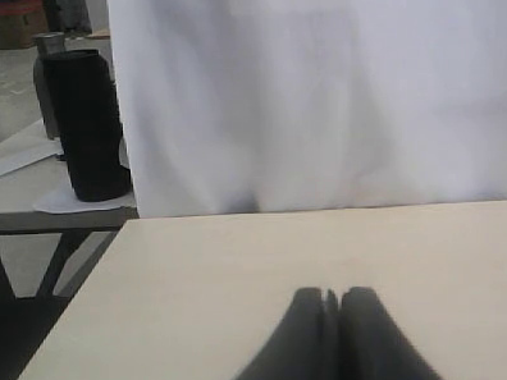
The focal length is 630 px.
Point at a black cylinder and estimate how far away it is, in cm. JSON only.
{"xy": [77, 74], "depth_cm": 71.6}
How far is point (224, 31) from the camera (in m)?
0.600
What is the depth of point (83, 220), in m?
0.753
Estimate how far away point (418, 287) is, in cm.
53.9
